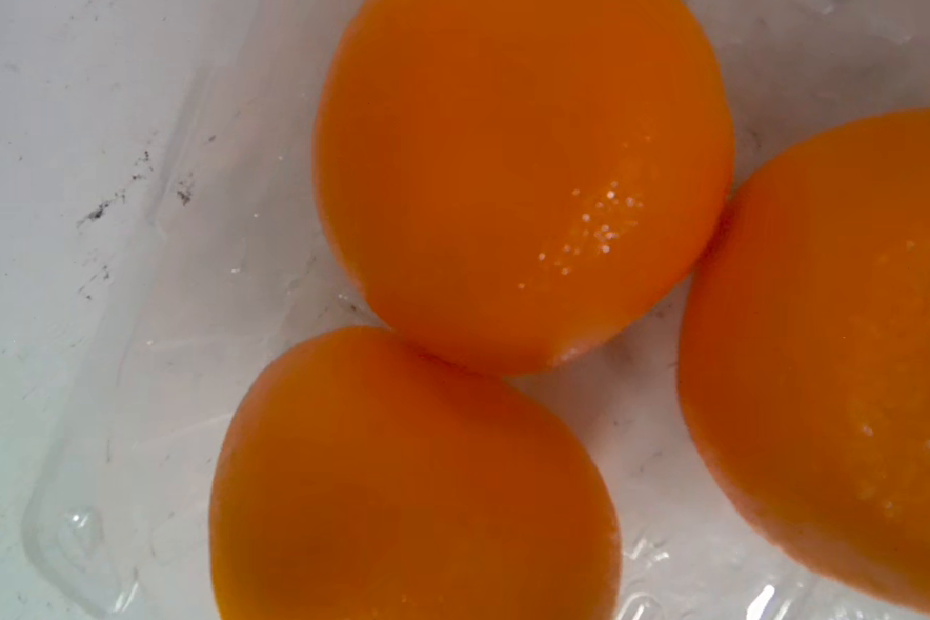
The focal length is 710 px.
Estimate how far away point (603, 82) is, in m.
0.11
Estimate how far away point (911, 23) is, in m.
0.14
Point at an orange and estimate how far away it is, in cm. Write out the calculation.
Position in the image: (523, 117)
Edges: (339, 258), (701, 30)
Apparent span = √((701 − 339)² + (258 − 30)²) = 428 px
Real span ≈ 6.9 cm
Depth = focal length × real span ÷ apparent span = 710 × 6.9 ÷ 428 = 11.4 cm
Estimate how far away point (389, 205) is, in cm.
12.0
